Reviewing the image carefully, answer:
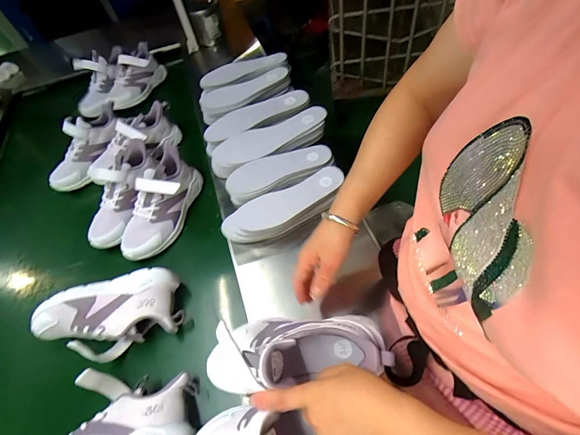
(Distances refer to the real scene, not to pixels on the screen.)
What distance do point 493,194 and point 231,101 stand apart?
0.61 meters

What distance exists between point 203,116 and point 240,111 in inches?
3.84

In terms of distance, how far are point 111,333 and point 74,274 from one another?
0.32 meters

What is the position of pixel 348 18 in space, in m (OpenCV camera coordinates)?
(0.255, -0.873, 1.361)

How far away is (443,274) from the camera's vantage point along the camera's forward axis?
0.29 m

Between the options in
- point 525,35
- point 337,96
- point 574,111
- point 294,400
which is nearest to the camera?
point 574,111

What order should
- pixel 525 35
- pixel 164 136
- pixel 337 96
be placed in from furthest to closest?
pixel 337 96
pixel 164 136
pixel 525 35

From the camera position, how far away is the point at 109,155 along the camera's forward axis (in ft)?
2.32

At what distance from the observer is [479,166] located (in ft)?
0.71

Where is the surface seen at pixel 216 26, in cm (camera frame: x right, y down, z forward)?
(-23.5, -60.8, 98.9)

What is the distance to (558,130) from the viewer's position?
163mm

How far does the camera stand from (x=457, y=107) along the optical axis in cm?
24.4

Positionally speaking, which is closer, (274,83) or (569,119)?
(569,119)

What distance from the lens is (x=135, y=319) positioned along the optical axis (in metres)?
0.47

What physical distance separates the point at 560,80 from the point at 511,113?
0.098 ft

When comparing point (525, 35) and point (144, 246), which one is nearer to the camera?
point (525, 35)

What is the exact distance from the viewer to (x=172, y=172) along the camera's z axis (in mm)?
601

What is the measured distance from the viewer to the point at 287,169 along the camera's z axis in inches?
22.78

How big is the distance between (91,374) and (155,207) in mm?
284

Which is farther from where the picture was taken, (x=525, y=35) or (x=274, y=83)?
(x=274, y=83)

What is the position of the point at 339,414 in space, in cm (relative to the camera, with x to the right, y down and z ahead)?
(4.4, 17.3, 27.3)

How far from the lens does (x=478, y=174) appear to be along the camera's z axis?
21.7 centimetres

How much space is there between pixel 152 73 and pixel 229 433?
0.97m
